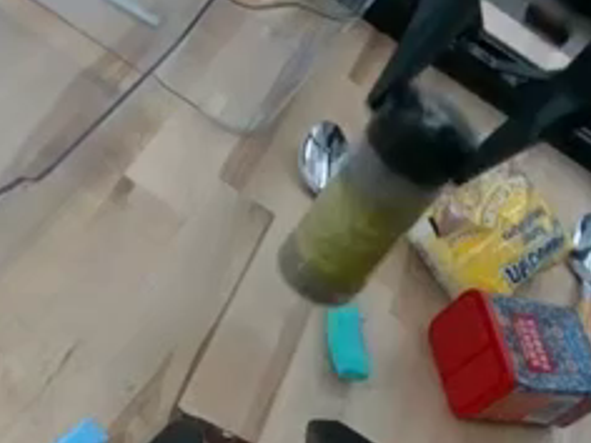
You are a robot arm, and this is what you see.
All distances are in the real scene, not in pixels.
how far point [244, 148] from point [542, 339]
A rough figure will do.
21 cm

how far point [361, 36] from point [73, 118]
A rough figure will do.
31 cm

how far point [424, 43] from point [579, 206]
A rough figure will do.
38 cm

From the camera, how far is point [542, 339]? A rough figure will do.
48 cm

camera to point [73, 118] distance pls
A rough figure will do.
47 cm

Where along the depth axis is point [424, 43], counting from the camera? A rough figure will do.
36 cm

